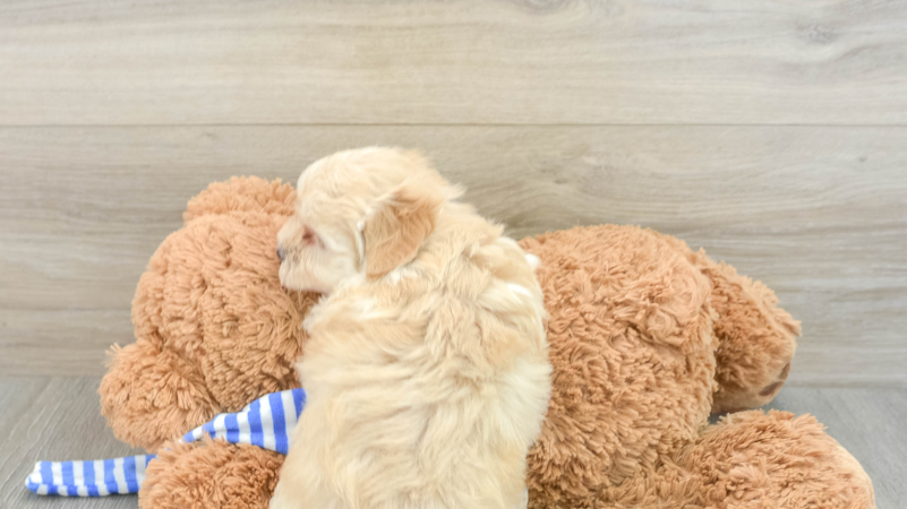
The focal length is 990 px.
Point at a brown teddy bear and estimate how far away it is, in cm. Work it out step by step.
Location: (592, 432)
Edge pixels: (117, 347), (864, 472)
Span in the image = √((864 − 117)² + (472 − 347)²) = 757 px
Real span ≈ 41.0 cm
Depth = focal length × real span / span in the image = 990 × 41.0 / 757 = 53.6 cm
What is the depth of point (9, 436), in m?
0.666
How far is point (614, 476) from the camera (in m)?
0.551
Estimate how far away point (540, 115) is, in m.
0.609
